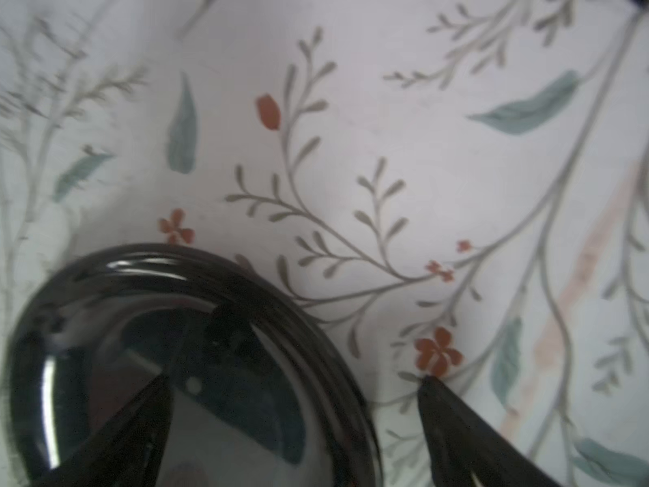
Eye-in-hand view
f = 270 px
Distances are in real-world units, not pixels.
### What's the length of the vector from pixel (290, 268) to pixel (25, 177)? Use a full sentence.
A string stretched from pixel (290, 268) to pixel (25, 177) would measure 11.8 centimetres.

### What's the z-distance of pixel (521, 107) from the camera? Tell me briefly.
The camera's distance to pixel (521, 107) comes out to 8.5 centimetres.

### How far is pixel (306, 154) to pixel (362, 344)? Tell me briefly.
The 3D distance between pixel (306, 154) and pixel (362, 344) comes to 6.6 centimetres.

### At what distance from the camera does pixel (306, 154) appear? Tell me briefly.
Pixel (306, 154) sits 9.1 centimetres from the camera.

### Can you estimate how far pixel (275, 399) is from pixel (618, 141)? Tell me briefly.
From pixel (618, 141) to pixel (275, 399) it is 13.2 centimetres.

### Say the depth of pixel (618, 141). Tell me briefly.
The camera depth at pixel (618, 141) is 8.5 centimetres.

